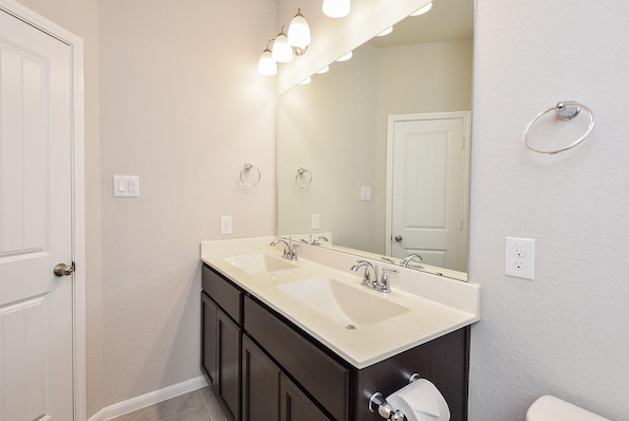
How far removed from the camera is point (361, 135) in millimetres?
1539

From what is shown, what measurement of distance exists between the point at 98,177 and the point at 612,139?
2.10 metres

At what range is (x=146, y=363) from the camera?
1806 millimetres

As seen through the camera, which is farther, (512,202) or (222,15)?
(222,15)

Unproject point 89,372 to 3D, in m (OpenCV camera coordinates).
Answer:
(-1.22, 0.88, 1.60)

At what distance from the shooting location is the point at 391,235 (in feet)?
4.40

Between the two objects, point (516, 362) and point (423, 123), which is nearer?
point (516, 362)

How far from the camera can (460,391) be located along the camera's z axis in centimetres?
101

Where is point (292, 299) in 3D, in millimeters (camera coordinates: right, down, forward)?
(-86, 345, 1141)

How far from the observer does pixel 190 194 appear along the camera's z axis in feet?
6.21

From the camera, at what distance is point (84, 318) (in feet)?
5.00

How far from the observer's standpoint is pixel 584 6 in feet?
2.50

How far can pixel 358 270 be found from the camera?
1.48 metres

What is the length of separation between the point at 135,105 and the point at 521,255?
6.56 ft

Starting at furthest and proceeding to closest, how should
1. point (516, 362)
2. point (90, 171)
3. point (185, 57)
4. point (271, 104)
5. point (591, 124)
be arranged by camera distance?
point (271, 104) > point (185, 57) > point (90, 171) > point (516, 362) > point (591, 124)

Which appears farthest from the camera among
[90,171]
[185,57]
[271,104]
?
[271,104]

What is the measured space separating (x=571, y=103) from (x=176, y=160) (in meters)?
1.88

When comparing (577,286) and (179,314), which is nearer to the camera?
(577,286)

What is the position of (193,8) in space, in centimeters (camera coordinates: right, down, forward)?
(-77, -128, 186)

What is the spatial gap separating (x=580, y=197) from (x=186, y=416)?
6.96 feet

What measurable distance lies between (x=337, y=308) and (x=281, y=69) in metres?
1.71

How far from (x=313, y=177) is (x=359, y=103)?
0.56 meters

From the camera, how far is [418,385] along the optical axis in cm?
79
